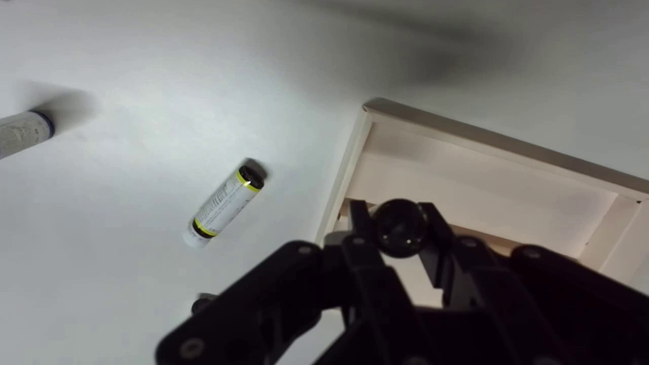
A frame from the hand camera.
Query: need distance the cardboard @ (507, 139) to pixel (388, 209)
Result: ~210mm
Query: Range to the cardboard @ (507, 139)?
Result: ~312mm
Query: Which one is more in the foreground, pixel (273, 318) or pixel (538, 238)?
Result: pixel (273, 318)
